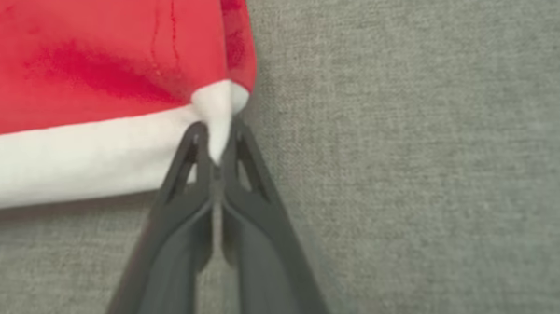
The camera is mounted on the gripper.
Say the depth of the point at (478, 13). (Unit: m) 0.138
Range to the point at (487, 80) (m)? 0.128
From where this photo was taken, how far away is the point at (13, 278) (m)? 0.119
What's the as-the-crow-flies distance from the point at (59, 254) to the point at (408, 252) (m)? 0.087
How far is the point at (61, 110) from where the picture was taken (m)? 0.130
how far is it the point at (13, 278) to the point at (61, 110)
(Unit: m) 0.048
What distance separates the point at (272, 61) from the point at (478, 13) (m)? 0.060
